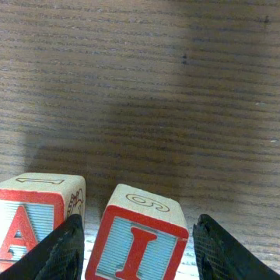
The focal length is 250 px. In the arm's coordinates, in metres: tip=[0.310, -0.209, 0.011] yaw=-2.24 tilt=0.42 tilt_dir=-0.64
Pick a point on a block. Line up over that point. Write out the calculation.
Block: at (25, 228)
Going straight down, the gripper lands at: (134, 229)
Gap right in the picture ≈ -0.037 m
Gap up in the picture ≈ 0.002 m
Picture right, in the arm's axes = (cos(yaw), sin(yaw)) = (cos(-2.24), sin(-2.24)) = (-0.620, -0.784)
Picture up, in the arm's axes = (-sin(yaw), cos(yaw)) = (0.784, -0.620)
Move = gap right · picture right + gap up · picture up = -0.037 · (-0.620, -0.784) + 0.002 · (0.784, -0.620) = (0.025, 0.028) m
Goal = tip + move = (0.310, -0.209) + (0.025, 0.028) = (0.335, -0.181) m
Length of the move = √(0.025² + 0.028²) = 0.038 m
Lined up before moving (within 0.02 m)? 0.038 ≥ 0.02, so no
